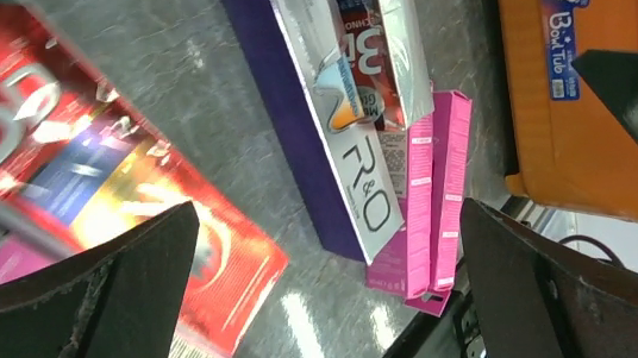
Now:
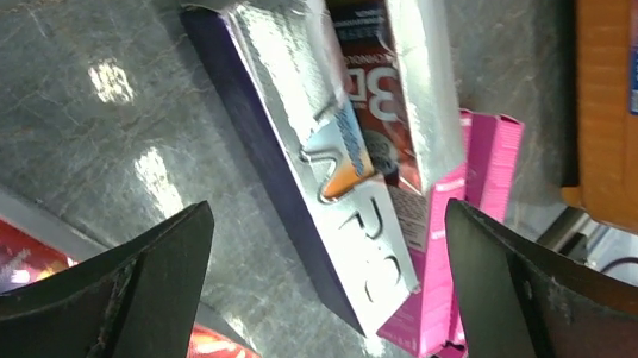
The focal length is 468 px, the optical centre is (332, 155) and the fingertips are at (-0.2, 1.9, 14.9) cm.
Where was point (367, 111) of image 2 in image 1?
[356, 69]
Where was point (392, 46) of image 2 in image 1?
[377, 9]
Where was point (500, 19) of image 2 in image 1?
[444, 24]
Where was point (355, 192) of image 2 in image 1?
[353, 128]
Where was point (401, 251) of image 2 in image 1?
[389, 190]
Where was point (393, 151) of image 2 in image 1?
[379, 99]
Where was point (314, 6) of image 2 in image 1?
out of view
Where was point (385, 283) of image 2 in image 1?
[378, 214]
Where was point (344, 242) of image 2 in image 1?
[347, 169]
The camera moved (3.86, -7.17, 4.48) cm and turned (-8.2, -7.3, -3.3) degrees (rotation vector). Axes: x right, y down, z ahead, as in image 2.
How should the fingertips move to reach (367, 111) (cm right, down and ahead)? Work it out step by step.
Same point in image 1: (356, 69)
Lens distortion: small
Corrected for the turn = (356, 69) rotated by (8.2, 7.3, 3.3) degrees = (426, -1)
Disparity in y = -1 − 111 = -112 px
Pixels from centre = -1 − 155 = -156 px
Depth = (focal length × move down − pixels from centre × move ahead) / disparity = (468 × (-7.17) − (-156) × 4.48) / (-112) = (-3355.56 − (-698.88)) / (-112) = -2656.68 / (-112) = 23.7 cm
Right of the camera = (x − centre x) × depth / focal length = (367 − 332) × 23.7 / 468 = 1.8 cm
Down from the camera = (y − centre y) × depth / focal length = (111 − 155) × 23.7 / 468 = -2.2 cm
From the fingertips = (right, down, depth) − fingertips = (1.8, -2.2, 23.7) − (-0.2, 1.9, 14.9) = (2.0, -4.1, 8.8) cm
Between the fingers? no
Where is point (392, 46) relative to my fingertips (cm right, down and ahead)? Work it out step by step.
Same point in image 1: (377, 9)
Lens distortion: small
Corrected for the turn = (377, 9) rotated by (8.2, 7.3, 3.3) degrees = (454, -68)
Disparity in y = -68 − 46 = -114 px
Pixels from centre = -68 − 155 = -223 px
Depth = (focal length × move down − pixels from centre × move ahead) / disparity = (468 × (-7.17) − (-223) × 4.48) / (-114) = (-3355.56 − (-999.04)) / (-114) = -2356.52 / (-114) = 20.7 cm
Right of the camera = (x − centre x) × depth / focal length = (392 − 332) × 20.7 / 468 = 2.7 cm
Down from the camera = (y − centre y) × depth / focal length = (46 − 155) × 20.7 / 468 = -4.8 cm
From the fingertips = (right, down, depth) − fingertips = (2.7, -4.8, 20.7) − (-0.2, 1.9, 14.9) = (2.9, -6.7, 5.8) cm
Between the fingers? no
